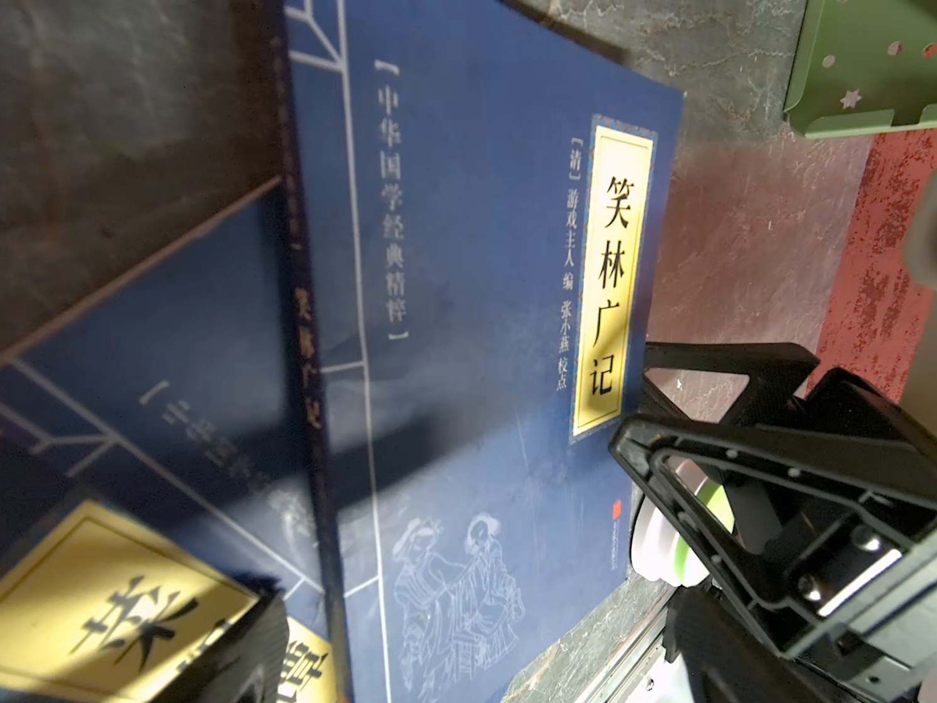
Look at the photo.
How should the jaws travel relative to themselves to get to the top book near (472, 327) (m)? No need to be exact. Just the number. Count right and down and forward as positive. Answer: (0.00, -0.05, 0.04)
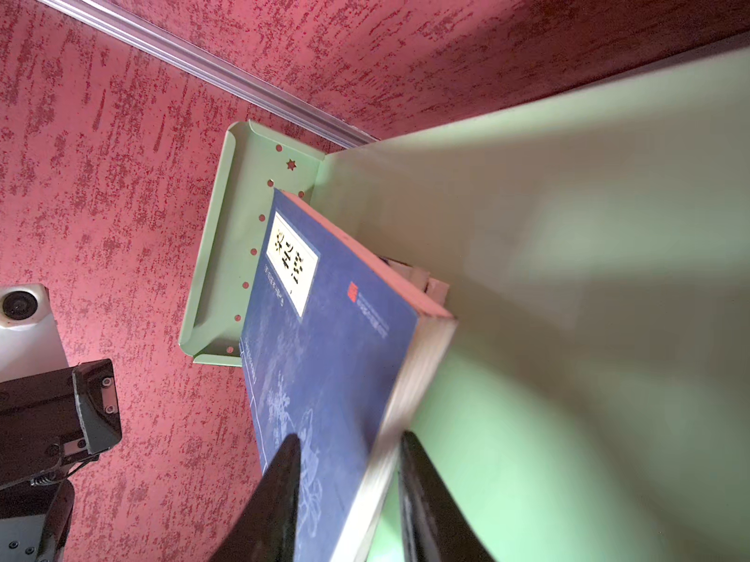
How should the jaws travel relative to themselves to get to the top navy book near (337, 340) (m)? No need to be exact. Just the number. Use signs: + is right and down and forward. Answer: (0.00, -0.02, 0.03)
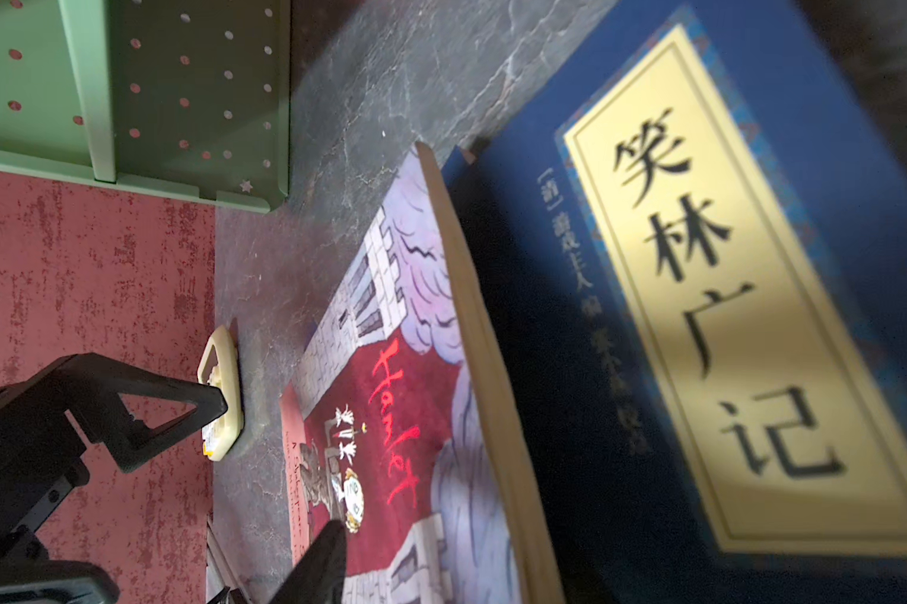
How should the jaws travel relative to themselves to get to the blue book near (735, 291) (m)? No need to be exact. Just the number. Count right and down and forward as positive. Answer: (0.05, -0.06, 0.01)
